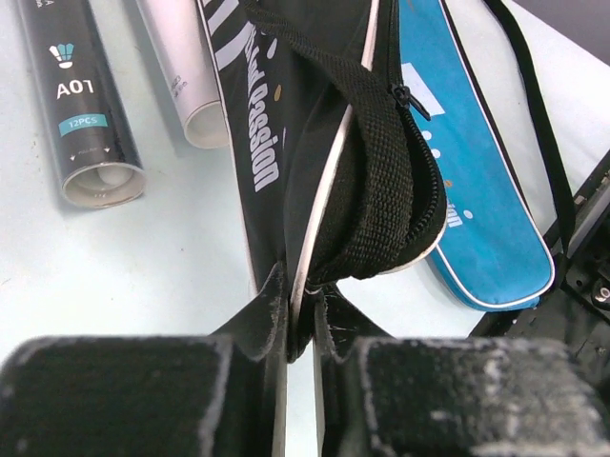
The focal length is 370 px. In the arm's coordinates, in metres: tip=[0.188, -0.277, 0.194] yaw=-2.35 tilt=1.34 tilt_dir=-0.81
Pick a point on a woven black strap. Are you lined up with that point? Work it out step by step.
Woven black strap: at (376, 245)
Going straight down, the gripper lands at: (303, 275)
Offset right in the picture: about 0.020 m
Offset up in the picture: about -0.002 m
Picture right, in the arm's axes = (cos(yaw), sin(yaw)) = (cos(-2.35), sin(-2.35)) = (-0.703, -0.711)
Picture up, in the arm's axes = (-sin(yaw), cos(yaw)) = (0.711, -0.703)
Move = offset right * picture right + offset up * picture up = 0.020 * (-0.703, -0.711) + (-0.002) * (0.711, -0.703) = (-0.015, -0.013) m
Goal = tip + move = (0.188, -0.277) + (-0.015, -0.013) = (0.173, -0.290) m
Length of the move = sqrt((-0.015)^2 + (-0.013)^2) = 0.01985 m
Lined up (within 0.02 m)? 0.01985 < 0.02, so yes
